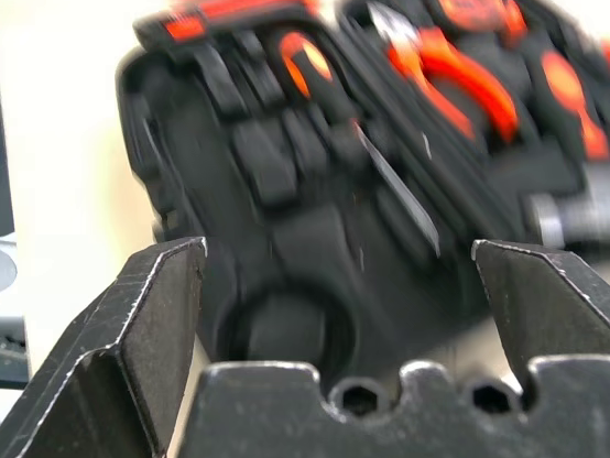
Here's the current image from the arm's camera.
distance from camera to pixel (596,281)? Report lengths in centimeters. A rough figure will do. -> 7 centimetres.
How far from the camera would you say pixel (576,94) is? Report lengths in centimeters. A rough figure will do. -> 25 centimetres.
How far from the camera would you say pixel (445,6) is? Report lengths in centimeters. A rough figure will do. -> 30 centimetres.
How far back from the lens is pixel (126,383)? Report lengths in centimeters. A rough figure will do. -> 6 centimetres.
